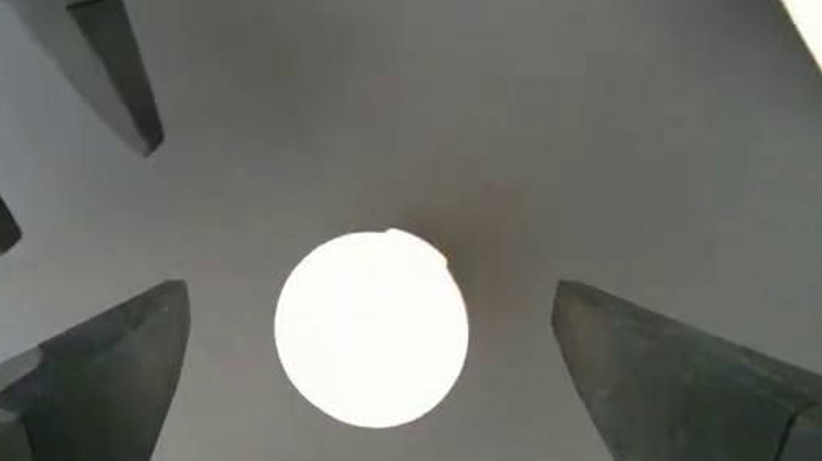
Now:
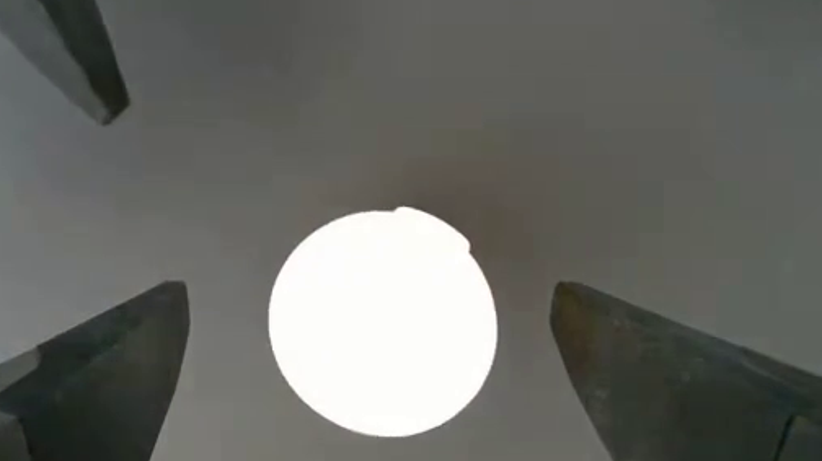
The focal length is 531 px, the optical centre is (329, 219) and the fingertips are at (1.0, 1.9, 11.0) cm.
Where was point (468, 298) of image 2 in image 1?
[442, 306]
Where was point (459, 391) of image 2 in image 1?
[436, 384]
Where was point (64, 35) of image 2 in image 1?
[118, 86]
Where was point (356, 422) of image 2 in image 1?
[347, 415]
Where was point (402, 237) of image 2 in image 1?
[390, 254]
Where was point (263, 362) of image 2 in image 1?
[267, 362]
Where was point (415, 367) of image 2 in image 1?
[392, 357]
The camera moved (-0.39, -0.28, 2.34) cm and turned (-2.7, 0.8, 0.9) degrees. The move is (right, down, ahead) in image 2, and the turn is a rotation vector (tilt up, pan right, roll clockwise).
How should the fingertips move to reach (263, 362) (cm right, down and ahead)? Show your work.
Match in image 1: (267, 362)
Lens distortion: small
With the camera's turn undone = (267, 362) rotated by (2.7, -0.8, -0.9) degrees = (262, 337)
Disparity in y = 337 - 362 = -25 px
Pixels from centre = 337 - 219 = 118 px
Depth = (focal length × move down - pixels from centre × move ahead) / disparity = (531 × (-0.28) - 118 × 2.34) / (-25) = (-148.68 - 276.12) / (-25) = -424.8 / (-25) = 17.0 cm
Right of the camera = (x - centre x) × depth / focal length = (263 - 329) × 17.0 / 531 = -2.1 cm
Down from the camera = (y - centre y) × depth / focal length = (362 - 219) × 17.0 / 531 = 4.6 cm
Offset = (right, down, depth) - fingertips = (-2.1, 4.6, 17.0) - (1.0, 1.9, 11.0) = (-3.1, 2.7, 6.0) cm
Between the fingers? no
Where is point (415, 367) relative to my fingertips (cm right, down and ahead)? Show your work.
Match in image 1: (392, 357)
Lens distortion: small
With the camera's turn undone = (392, 357) rotated by (2.7, -0.8, -0.9) degrees = (386, 329)
Disparity in y = 329 - 367 = -38 px
Pixels from centre = 329 - 219 = 110 px
Depth = (focal length × move down - pixels from centre × move ahead) / disparity = (531 × (-0.28) - 110 × 2.34) / (-38) = (-148.68 - 257.4) / (-38) = -406.08 / (-38) = 10.7 cm
Right of the camera = (x - centre x) × depth / focal length = (415 - 329) × 10.7 / 531 = 1.7 cm
Down from the camera = (y - centre y) × depth / focal length = (367 - 219) × 10.7 / 531 = 3.0 cm
Offset = (right, down, depth) - fingertips = (1.7, 3.0, 10.7) - (1.0, 1.9, 11.0) = (0.7, 1.1, -0.3) cm
Between the fingers? yes
